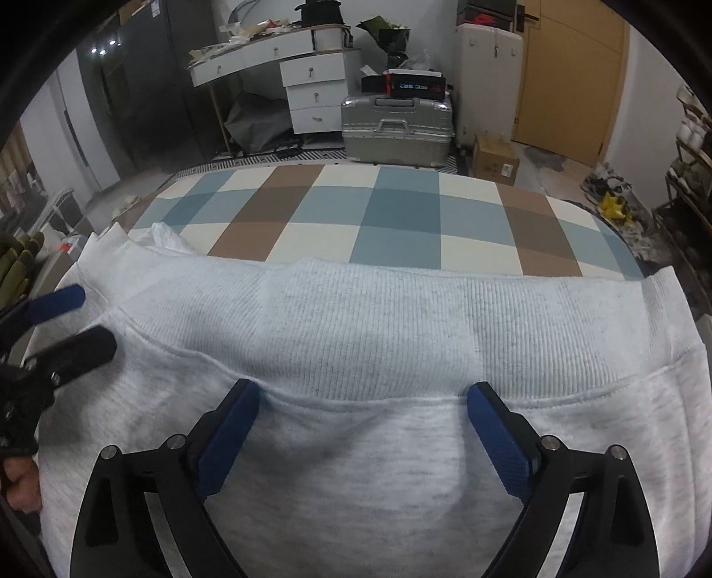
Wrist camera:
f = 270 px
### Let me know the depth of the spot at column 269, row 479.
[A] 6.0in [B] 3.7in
[B]

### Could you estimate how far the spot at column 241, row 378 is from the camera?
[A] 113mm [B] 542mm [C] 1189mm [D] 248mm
[A]

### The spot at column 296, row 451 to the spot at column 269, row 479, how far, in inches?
0.7in.

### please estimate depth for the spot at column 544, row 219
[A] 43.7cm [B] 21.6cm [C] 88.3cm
[B]

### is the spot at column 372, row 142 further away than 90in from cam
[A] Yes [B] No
[B]

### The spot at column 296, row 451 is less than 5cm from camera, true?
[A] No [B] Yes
[A]

